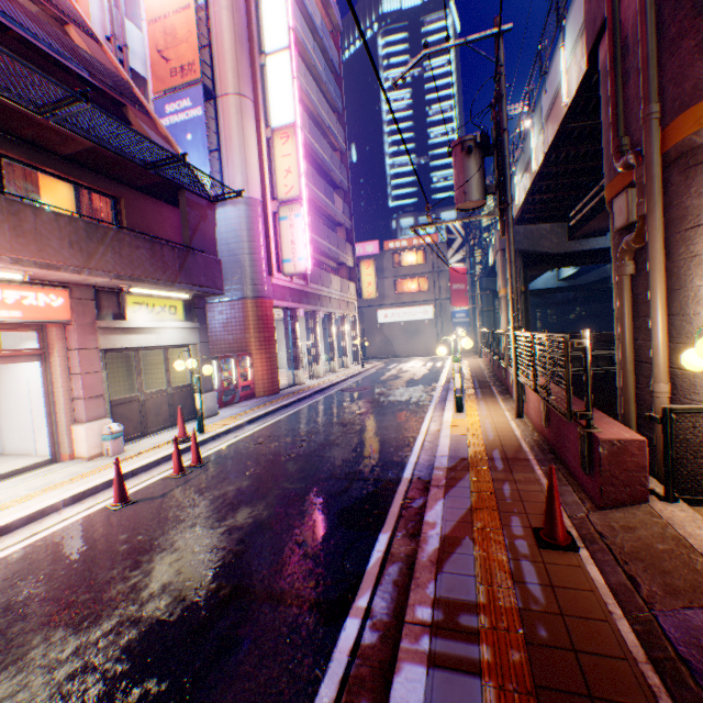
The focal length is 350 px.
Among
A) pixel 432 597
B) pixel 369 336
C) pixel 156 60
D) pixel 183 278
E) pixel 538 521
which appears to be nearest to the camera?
pixel 432 597

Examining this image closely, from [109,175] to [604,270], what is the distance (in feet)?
174

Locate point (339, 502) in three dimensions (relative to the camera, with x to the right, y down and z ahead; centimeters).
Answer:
(-19, 245, 570)

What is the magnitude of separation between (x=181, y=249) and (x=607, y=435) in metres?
10.8

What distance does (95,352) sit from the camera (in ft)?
28.2

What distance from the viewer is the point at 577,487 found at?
5.08m

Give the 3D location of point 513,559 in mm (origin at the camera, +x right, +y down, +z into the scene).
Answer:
(1701, 2185, 3689)

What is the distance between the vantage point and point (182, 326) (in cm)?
1121

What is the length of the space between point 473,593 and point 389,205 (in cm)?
7010

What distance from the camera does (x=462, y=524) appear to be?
4.42 m

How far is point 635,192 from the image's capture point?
541cm

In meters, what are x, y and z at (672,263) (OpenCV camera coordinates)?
(4.70, -1.29, 5.14)

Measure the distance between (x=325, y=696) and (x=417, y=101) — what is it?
78695 mm

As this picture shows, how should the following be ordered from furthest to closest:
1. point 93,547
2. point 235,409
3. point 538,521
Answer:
point 235,409, point 93,547, point 538,521

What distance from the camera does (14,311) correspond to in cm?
716

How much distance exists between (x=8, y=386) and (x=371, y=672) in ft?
37.5

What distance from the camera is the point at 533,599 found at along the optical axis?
3.14 meters

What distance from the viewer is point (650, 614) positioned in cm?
282

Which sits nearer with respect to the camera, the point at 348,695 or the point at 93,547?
the point at 348,695

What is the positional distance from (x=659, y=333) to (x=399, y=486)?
4607 mm

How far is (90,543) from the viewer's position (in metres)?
5.03

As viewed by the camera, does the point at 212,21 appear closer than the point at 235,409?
No

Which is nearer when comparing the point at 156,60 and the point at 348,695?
the point at 348,695
